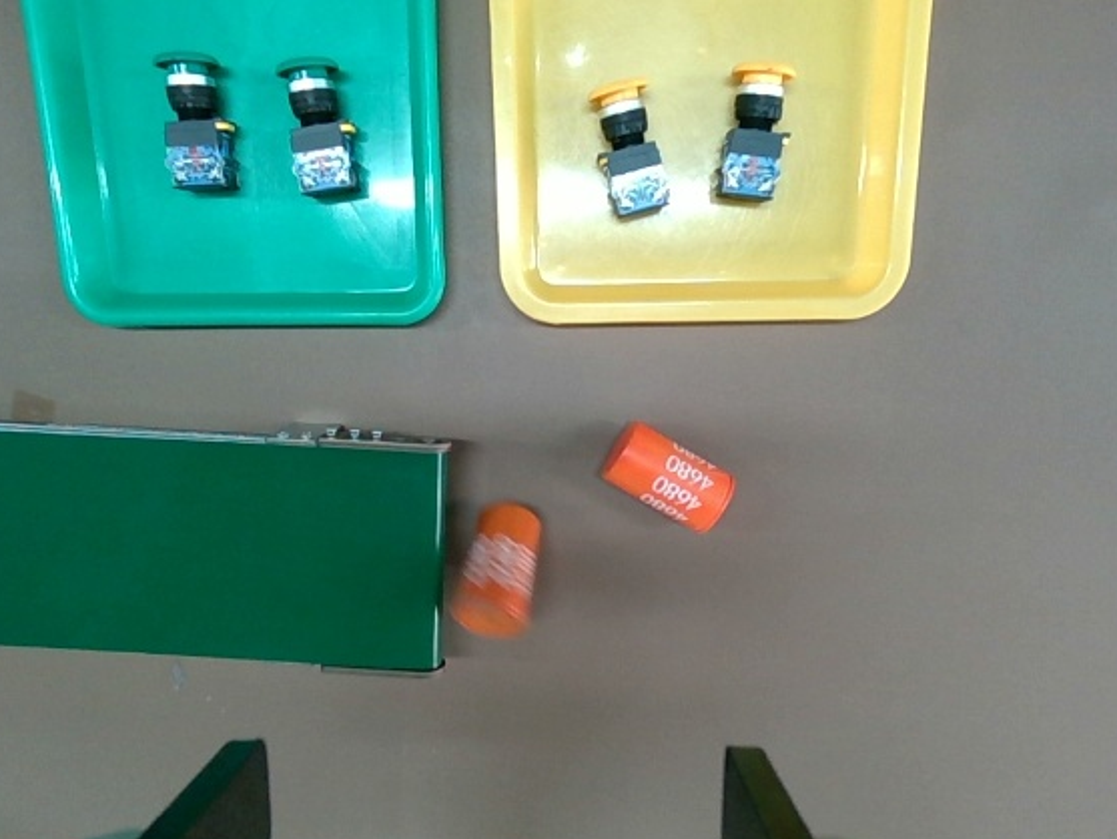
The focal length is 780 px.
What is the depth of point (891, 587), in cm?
57.4
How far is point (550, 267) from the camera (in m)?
0.527
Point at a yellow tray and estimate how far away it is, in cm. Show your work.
Position in the image: (710, 269)
Edge pixels: (496, 161), (919, 161)
Apparent span = 919 - 496 = 423 px
True span ≈ 26.8 cm
Depth = focal length · true span / apparent span = 780 · 26.8 / 423 = 49.4 cm
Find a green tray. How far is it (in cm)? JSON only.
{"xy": [239, 259], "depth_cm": 52.8}
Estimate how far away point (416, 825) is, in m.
0.624
